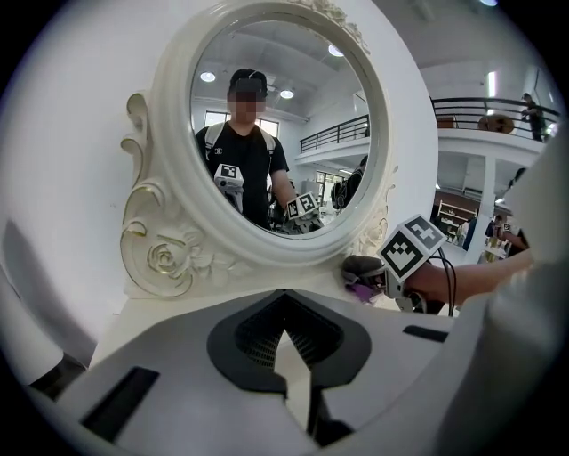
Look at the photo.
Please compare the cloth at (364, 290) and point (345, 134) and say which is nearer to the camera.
It looks like the cloth at (364, 290) is nearer.
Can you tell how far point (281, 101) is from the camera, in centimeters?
381 cm, roughly.
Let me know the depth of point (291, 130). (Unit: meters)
About 4.99 m from the camera.
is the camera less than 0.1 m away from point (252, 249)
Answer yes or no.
no
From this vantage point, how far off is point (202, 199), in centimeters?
Roughly 15 cm from the viewpoint.
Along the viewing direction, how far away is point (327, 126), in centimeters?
Around 436 cm.
